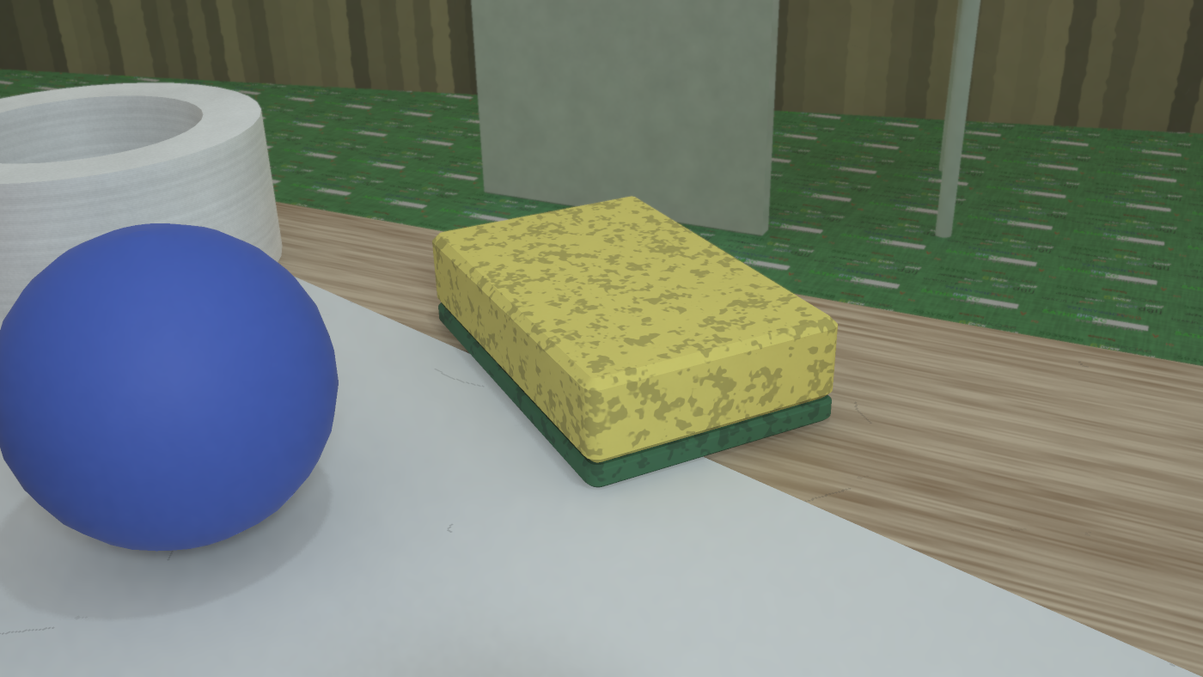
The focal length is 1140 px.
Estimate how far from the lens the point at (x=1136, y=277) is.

187.2 centimeters

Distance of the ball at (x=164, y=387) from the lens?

20.4 centimeters

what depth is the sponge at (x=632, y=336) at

26.5 centimeters

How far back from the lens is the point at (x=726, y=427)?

26.9 centimeters

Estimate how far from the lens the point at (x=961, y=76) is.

191.8 centimeters

